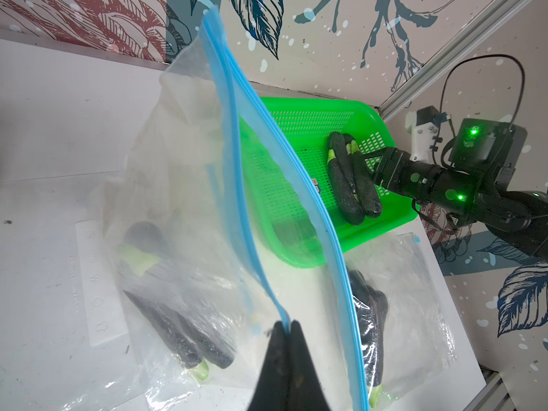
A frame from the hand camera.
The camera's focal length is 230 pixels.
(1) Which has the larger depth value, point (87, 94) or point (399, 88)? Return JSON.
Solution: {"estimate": "point (399, 88)"}
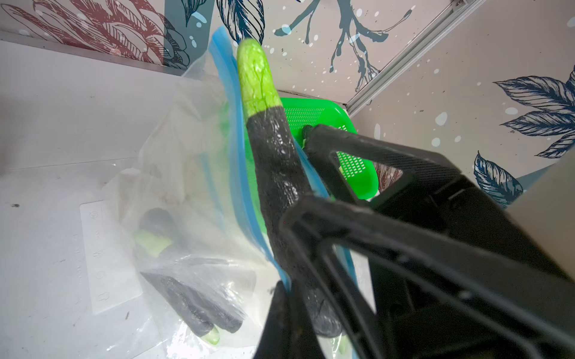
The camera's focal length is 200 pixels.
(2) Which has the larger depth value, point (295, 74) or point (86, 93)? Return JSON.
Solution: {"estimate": "point (295, 74)"}
